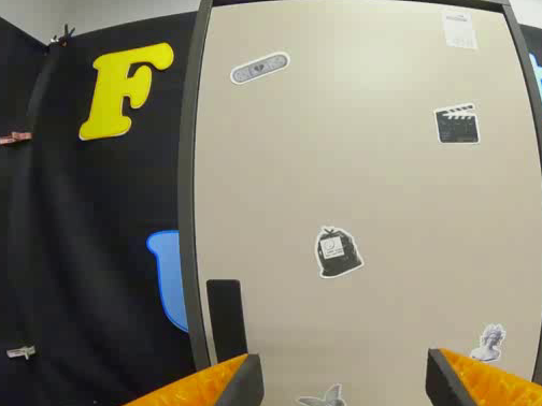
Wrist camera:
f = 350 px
* **estimated depth of pixel column 185, row 364:** 732 mm.
* **depth at pixel column 91, row 397:** 733 mm.
* **direct distance pixel column 143, row 300–pixel column 185, row 364:** 196 mm.
* **pixel column 143, row 300 z distance from camera:** 764 mm.
* **sensor-to-pixel column 120, row 208 distance:** 803 mm.
* **distance from camera to pixel column 90, row 345:** 751 mm.
* **point-to-point distance pixel column 89, row 124–pixel column 90, row 345:** 650 mm.
